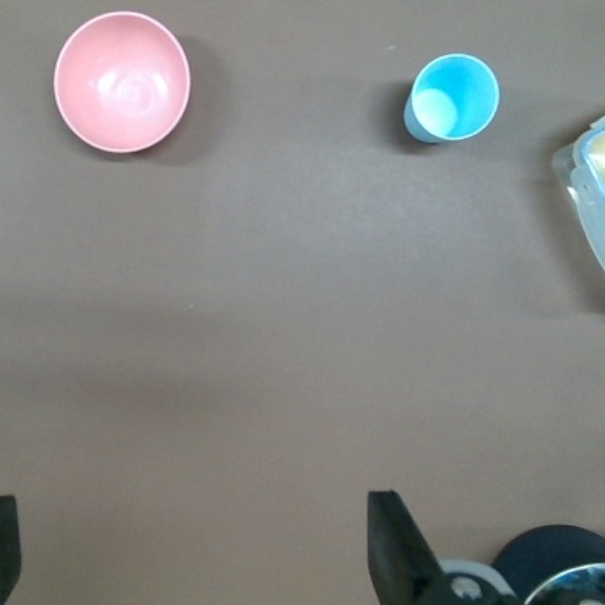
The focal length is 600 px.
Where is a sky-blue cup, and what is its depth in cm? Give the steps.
Position in the image: (454, 98)
Endpoints: (451, 54), (451, 140)
Apparent span = 140 - 54 = 86 px
Physical span ≈ 8.4 cm
Distance from the camera = focal length · physical span / apparent span = 600 · 8.4 / 86 = 58.6 cm
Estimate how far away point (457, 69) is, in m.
0.548
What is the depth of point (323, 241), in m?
0.619
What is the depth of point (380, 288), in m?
0.619
